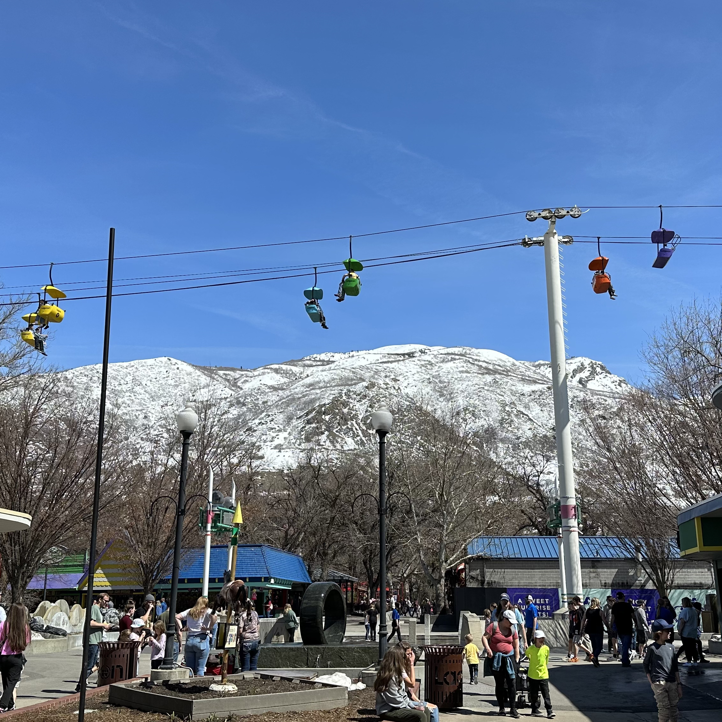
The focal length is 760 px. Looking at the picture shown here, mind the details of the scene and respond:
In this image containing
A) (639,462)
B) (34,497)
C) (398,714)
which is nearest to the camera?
(398,714)

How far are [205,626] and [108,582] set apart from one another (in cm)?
3086

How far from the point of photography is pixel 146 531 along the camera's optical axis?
36.8m

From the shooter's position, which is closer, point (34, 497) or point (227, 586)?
point (227, 586)

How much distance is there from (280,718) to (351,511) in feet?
153

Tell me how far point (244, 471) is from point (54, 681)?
53.3m

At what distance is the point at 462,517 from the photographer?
160 feet

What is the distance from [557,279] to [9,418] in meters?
20.5

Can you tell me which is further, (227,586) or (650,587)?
(650,587)

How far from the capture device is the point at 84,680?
877cm

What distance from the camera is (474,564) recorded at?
36250 mm

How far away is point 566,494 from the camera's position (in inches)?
907

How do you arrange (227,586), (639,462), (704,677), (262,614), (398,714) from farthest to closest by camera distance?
(262,614)
(639,462)
(704,677)
(227,586)
(398,714)

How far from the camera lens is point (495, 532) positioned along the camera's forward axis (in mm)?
54406

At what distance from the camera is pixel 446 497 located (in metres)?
47.1

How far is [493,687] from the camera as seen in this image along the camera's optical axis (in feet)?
51.0

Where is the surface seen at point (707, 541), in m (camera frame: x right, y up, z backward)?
(7.53, -3.91, -16.56)

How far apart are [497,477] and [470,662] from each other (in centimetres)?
4895

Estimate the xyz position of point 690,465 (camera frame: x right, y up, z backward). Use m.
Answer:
(12.62, -4.01, -29.17)

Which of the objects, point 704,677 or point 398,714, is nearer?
point 398,714

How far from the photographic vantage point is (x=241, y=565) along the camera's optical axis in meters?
39.7

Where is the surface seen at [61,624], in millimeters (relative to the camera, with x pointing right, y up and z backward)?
(-10958, -9630, -27922)

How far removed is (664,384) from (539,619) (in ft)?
36.5
